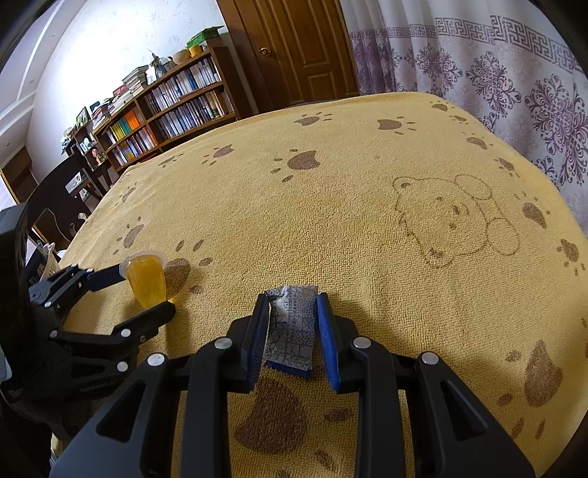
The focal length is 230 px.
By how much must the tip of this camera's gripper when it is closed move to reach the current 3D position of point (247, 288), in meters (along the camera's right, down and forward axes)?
(-0.032, -0.005, 0.023)

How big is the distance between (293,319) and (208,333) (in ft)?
0.211

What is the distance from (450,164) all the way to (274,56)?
1.596 m

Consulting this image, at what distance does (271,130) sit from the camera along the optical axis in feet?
1.124

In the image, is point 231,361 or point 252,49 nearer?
point 231,361

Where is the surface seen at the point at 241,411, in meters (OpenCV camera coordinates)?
(-0.028, 0.093, 0.097)

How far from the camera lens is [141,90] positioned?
3.833 ft

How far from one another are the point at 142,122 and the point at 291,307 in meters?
2.155

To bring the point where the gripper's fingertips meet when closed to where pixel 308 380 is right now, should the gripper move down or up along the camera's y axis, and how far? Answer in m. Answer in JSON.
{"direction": "down", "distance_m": 0.035}

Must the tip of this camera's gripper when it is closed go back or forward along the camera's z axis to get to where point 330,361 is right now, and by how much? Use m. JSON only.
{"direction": "back", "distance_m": 0.056}

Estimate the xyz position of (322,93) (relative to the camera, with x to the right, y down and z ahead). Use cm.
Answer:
(21.1, -106.5, 135.3)

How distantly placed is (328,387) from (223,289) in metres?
0.099

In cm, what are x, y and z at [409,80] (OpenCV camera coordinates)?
(48.3, -67.0, 66.4)

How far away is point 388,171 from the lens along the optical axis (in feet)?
0.641

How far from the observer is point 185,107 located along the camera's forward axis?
137.0 cm

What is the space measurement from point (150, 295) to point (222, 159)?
0.238 m

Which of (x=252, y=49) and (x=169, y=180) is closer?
(x=169, y=180)

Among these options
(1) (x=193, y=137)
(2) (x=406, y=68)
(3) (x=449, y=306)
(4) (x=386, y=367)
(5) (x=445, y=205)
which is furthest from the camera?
(1) (x=193, y=137)

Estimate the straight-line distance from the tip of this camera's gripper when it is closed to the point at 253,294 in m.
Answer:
0.033

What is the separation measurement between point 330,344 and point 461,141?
0.925 feet

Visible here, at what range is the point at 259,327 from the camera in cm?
9.1

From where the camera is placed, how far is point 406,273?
0.416 feet

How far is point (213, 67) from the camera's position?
1125mm

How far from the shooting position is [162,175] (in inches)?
14.17

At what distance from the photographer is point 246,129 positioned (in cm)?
38.5

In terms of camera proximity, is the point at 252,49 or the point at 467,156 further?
the point at 252,49

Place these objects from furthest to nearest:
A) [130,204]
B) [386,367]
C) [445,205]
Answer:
[130,204] → [445,205] → [386,367]
